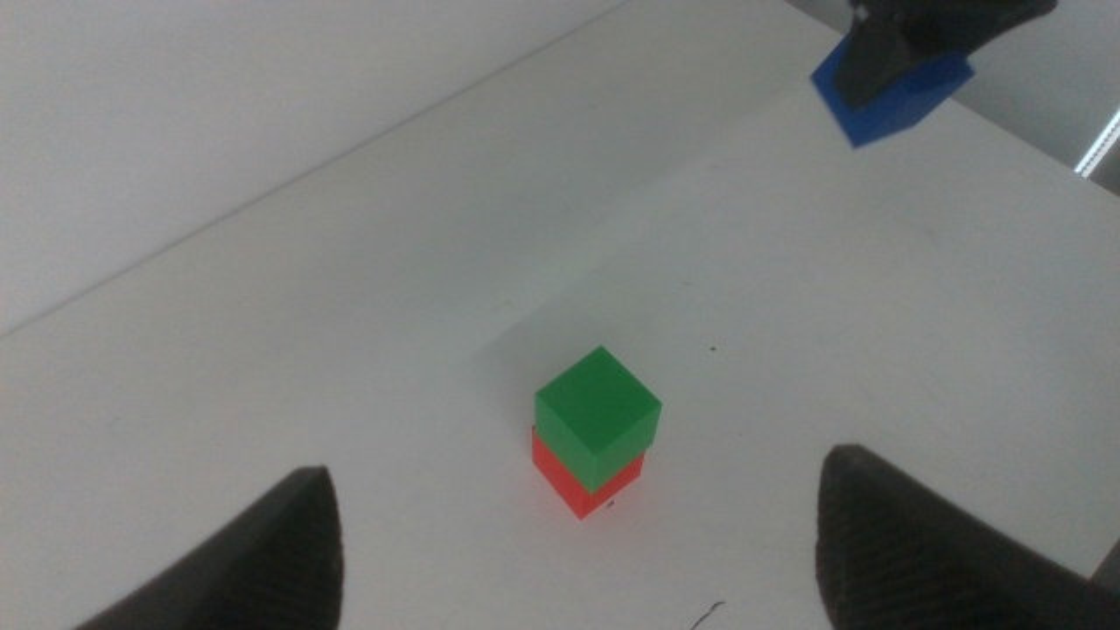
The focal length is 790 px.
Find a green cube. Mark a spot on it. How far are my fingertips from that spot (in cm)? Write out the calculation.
Where the fingertips would meet: pixel (586, 521), depth ≈ 11.9 cm
Green cube: pixel (597, 405), depth ≈ 42.3 cm
Forward = object depth − fingertip depth = 42.3 − 11.9 = 30.4 cm
Right of the fingertips ≈ 1.6 cm
Down from the fingertips ≈ 1.7 cm
Total distance = √(forward² + right² + down²) = √(30.4² + 1.6² + 1.7²) = 30.5 cm
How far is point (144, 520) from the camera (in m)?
0.50
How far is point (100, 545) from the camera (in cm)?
48.7
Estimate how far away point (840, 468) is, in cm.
10.9
